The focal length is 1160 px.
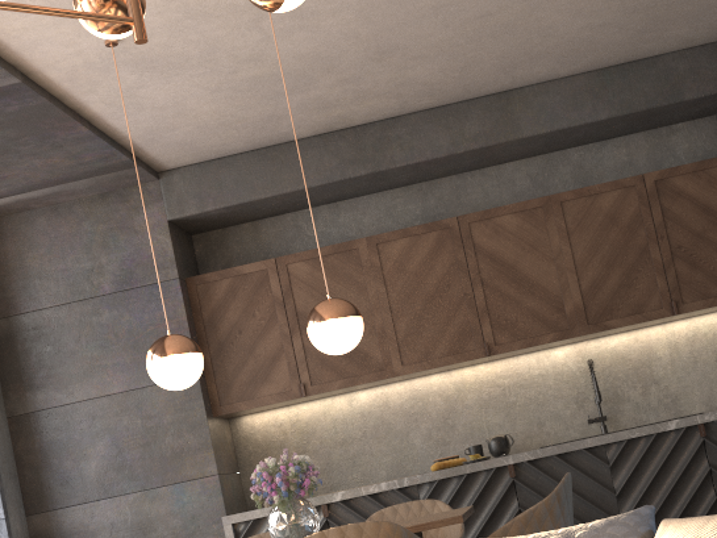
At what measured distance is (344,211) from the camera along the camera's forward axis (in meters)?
7.49

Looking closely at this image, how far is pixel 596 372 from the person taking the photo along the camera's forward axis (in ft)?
23.2

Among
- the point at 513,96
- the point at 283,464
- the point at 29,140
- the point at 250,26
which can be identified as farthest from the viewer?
the point at 513,96

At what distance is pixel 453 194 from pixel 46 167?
95.8 inches

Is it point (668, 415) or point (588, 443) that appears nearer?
point (588, 443)

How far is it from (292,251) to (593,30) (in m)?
2.38

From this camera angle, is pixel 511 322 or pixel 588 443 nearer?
pixel 588 443

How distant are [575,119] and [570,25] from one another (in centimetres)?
86

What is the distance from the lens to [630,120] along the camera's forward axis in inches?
274

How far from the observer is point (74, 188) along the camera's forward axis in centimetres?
703

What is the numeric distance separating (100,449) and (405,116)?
8.80ft

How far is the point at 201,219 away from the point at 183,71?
5.45 feet

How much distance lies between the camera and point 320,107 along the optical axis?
6610 mm

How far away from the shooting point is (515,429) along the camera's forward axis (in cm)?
711

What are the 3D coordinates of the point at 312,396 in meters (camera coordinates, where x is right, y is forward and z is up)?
(-0.28, 7.06, -0.78)

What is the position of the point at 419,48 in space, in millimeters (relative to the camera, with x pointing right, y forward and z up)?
(312, 6012, 1107)

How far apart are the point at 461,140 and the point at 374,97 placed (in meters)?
0.63

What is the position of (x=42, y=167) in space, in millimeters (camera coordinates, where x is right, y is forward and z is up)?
(-1703, 6558, 536)

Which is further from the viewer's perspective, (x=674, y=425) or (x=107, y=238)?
(x=107, y=238)

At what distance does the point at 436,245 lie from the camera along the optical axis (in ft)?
23.0

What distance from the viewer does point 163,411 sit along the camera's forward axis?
6963 mm

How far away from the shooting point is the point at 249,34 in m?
5.46

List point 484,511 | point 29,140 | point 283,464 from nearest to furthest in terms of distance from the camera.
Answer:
point 283,464, point 29,140, point 484,511
